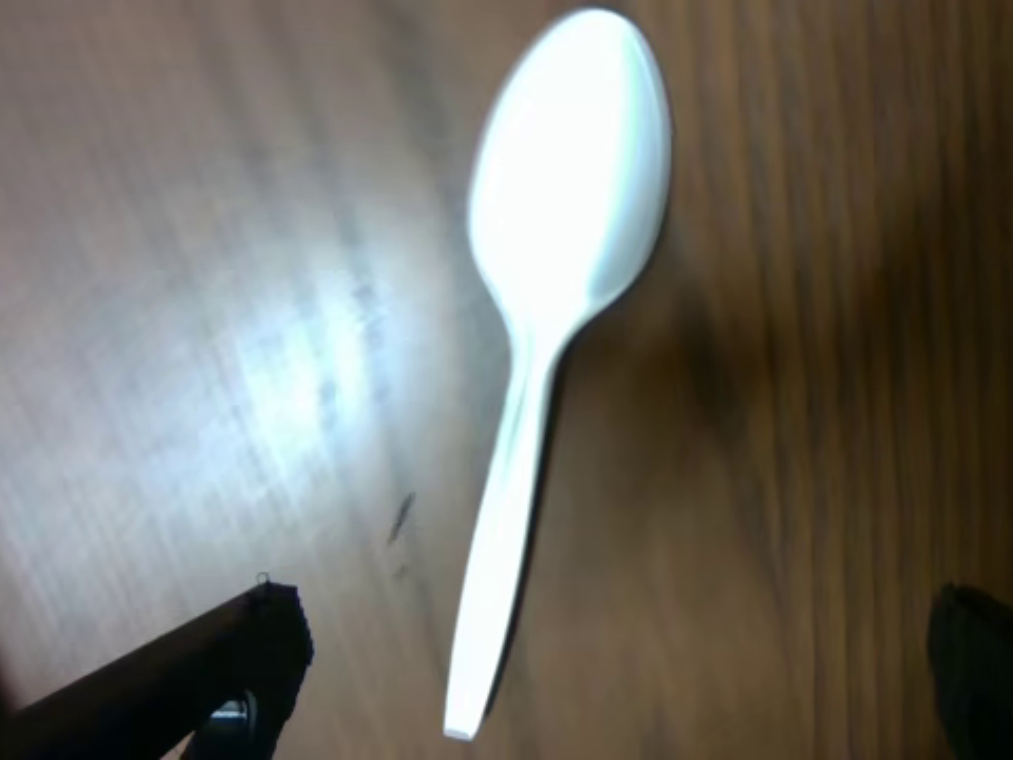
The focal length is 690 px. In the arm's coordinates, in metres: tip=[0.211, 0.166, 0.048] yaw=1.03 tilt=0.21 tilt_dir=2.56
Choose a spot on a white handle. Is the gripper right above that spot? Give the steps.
White handle: pixel (511, 476)
Spot straight below the gripper: (602, 463)
Gap right in the picture ~ -0.020 m
Gap up in the picture ~ -0.003 m
Picture right, in the arm's axes = (cos(yaw), sin(yaw)) = (cos(1.03), sin(1.03)) = (0.515, 0.857)
Picture up, in the arm's axes = (-sin(yaw), cos(yaw)) = (-0.857, 0.515)
Move = gap right * picture right + gap up * picture up = -0.020 * (0.515, 0.857) + (-0.003) * (-0.857, 0.515) = (-0.008, -0.019) m
Target = tip + move = (0.211, 0.166) + (-0.008, -0.019) = (0.203, 0.147) m
Length of the move = sqrt((-0.008)**2 + (-0.019)**2) = 0.021 m
Lined up (within 0.02 m)? 0.021 >= 0.02, so no
